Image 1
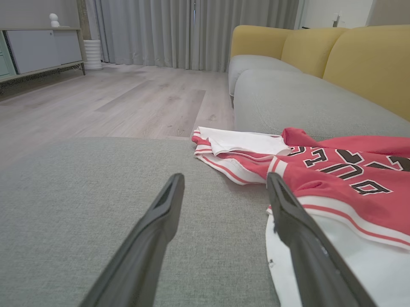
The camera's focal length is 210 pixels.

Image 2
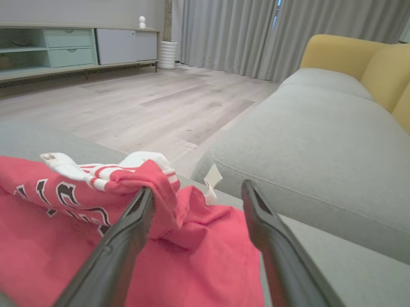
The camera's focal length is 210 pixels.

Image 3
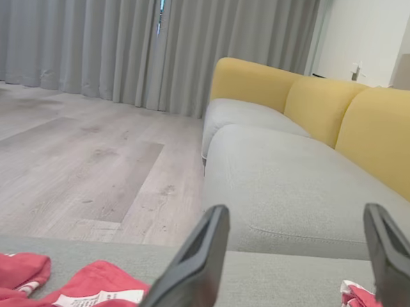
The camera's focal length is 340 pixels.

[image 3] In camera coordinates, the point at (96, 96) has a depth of 370.6 cm.
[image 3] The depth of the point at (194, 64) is 364.0 cm.
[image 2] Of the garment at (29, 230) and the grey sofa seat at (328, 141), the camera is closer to the garment.
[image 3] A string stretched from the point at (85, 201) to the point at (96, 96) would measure 249.4 cm.
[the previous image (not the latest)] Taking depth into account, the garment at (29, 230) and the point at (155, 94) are 194.8 cm apart.
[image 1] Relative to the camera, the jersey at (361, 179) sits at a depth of 24.9 cm.
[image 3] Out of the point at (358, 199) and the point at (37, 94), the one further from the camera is the point at (37, 94).
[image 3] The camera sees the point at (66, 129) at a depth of 235.6 cm.
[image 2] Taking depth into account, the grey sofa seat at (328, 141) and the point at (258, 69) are 312.1 cm apart.
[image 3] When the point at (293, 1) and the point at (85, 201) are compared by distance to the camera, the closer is the point at (85, 201).
